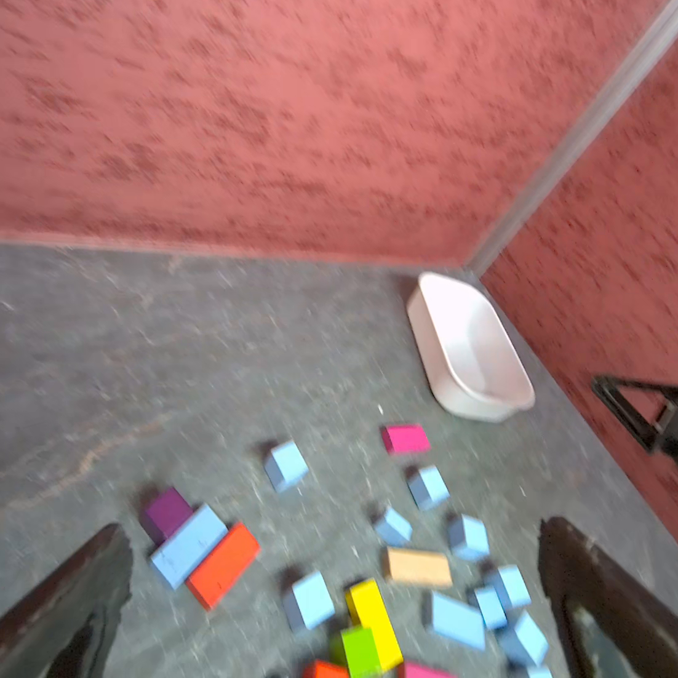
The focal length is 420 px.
[request] If the long blue block located at <188, 546> were moved to the opposite side of the gripper, would it then be to the right of the gripper from the camera's view?
[reply] yes
[request] In standard image coordinates, is the x value of the red block located at <224, 564> less than half the image width?
[reply] yes
